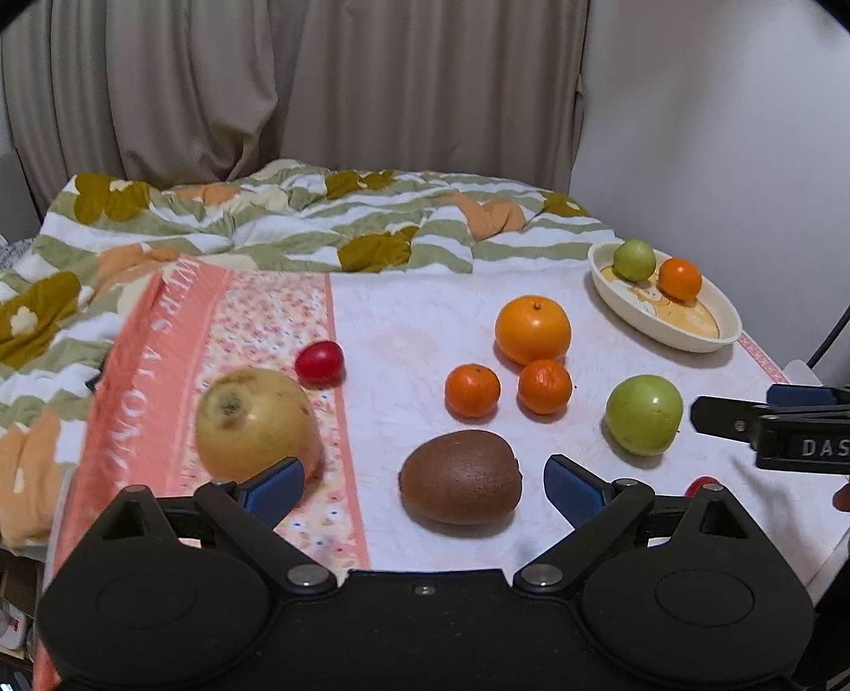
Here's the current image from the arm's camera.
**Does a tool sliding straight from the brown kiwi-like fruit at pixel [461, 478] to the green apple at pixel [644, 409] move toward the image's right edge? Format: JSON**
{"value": "yes"}

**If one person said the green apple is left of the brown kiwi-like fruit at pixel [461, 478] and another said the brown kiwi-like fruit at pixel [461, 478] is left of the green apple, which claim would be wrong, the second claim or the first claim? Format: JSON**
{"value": "the first claim"}

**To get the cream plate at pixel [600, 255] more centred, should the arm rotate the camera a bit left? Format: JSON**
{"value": "no"}

